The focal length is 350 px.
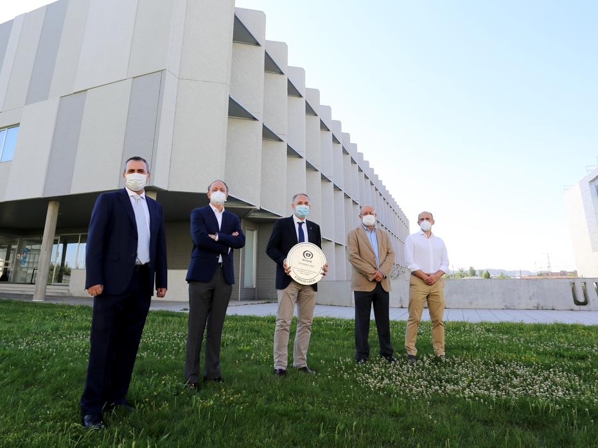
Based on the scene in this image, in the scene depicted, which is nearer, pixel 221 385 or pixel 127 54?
pixel 221 385

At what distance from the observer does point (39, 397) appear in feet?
9.57

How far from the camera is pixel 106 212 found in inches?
113

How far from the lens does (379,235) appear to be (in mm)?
5538

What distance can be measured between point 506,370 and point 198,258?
3873mm

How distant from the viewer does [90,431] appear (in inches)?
93.4

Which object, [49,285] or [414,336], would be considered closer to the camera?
[414,336]

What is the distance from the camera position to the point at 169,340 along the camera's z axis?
5.71 metres

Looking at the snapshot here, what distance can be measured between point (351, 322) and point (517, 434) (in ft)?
20.3

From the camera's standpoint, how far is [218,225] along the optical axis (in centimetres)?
408

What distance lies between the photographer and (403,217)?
64642 millimetres

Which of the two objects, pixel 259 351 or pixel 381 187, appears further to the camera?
pixel 381 187

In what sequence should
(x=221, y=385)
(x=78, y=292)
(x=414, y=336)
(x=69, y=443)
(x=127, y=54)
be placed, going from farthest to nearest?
(x=78, y=292)
(x=127, y=54)
(x=414, y=336)
(x=221, y=385)
(x=69, y=443)

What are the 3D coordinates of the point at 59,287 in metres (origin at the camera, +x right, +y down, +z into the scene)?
(-13.81, 3.69, 19.70)

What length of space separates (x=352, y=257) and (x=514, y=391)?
2542 mm

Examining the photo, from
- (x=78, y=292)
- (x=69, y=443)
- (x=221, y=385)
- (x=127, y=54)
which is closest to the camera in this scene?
(x=69, y=443)

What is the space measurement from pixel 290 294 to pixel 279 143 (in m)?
15.4

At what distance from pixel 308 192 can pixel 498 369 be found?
19.5 m

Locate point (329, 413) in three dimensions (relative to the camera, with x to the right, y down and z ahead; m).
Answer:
(0.25, 1.54, 2.86)

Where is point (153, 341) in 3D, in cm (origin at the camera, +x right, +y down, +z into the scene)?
(-234, 189, 557)

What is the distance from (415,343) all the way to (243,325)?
12.3 feet

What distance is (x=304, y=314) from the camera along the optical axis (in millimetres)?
4416

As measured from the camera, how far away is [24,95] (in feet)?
52.7
